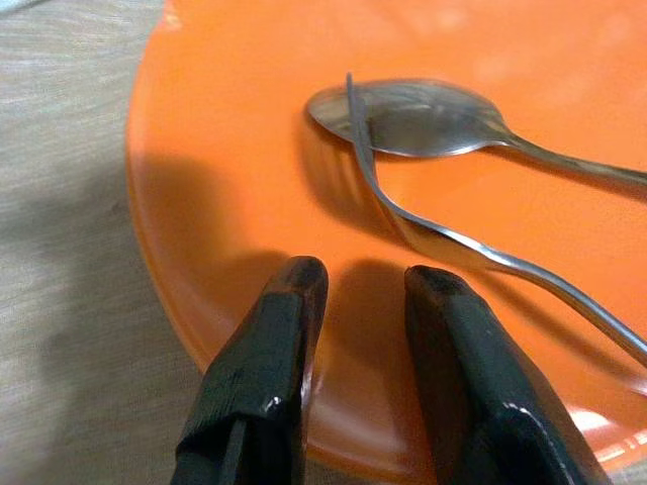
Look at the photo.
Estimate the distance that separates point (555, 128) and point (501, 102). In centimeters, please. 1.9
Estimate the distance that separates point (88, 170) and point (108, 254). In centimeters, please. 3.8
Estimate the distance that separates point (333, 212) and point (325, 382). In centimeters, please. 5.0
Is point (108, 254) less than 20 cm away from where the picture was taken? yes
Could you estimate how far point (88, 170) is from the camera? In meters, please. 0.144
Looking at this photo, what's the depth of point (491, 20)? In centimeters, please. 15.4
